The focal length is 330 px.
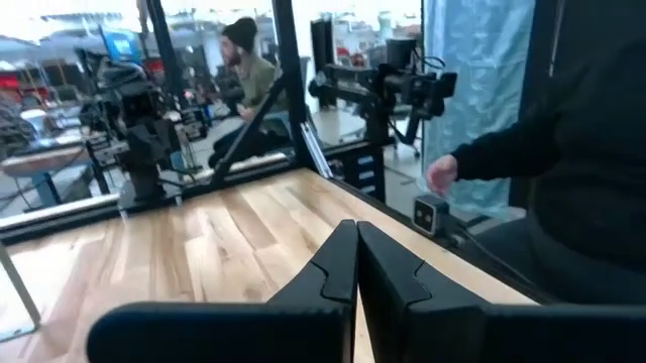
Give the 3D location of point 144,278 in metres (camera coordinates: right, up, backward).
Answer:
(-0.236, -0.124, -0.424)

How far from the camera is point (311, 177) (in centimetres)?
67.3

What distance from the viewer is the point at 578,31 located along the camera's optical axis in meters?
1.068

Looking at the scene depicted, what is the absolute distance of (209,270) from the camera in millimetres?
425

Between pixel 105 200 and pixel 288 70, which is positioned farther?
pixel 288 70

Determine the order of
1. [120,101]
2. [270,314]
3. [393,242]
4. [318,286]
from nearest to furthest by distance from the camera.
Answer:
[270,314]
[318,286]
[393,242]
[120,101]

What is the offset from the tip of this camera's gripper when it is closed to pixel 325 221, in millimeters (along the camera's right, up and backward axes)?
(-10, -39, -400)

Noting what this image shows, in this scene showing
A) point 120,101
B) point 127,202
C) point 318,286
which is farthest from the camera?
point 127,202

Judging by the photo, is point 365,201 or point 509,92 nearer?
point 365,201

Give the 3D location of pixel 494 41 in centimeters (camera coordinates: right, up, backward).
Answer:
(90.7, 76.5, -174.0)

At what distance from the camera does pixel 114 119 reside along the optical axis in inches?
20.07

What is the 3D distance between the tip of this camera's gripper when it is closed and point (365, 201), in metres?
0.451

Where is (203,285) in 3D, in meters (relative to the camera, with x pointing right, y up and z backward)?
(-0.149, -0.125, -0.399)

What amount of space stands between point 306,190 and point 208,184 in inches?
8.51

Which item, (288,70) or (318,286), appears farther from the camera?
(288,70)

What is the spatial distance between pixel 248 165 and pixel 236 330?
2.409 ft

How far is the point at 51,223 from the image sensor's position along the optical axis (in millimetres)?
583

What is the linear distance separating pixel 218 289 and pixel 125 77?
0.373 metres

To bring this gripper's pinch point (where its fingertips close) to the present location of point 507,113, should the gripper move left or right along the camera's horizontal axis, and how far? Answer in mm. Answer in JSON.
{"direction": "right", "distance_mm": 977}

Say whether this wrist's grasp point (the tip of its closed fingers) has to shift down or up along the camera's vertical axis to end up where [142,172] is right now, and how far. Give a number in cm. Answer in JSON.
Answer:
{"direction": "up", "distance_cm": 4.1}

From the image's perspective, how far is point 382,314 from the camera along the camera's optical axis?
0.247 ft

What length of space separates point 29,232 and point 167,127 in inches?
12.44

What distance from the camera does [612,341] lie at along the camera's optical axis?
0.114 feet

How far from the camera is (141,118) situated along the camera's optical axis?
0.524 m

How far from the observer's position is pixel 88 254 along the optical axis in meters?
0.493

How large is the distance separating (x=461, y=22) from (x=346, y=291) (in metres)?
2.153

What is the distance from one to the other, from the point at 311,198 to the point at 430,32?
181.7cm
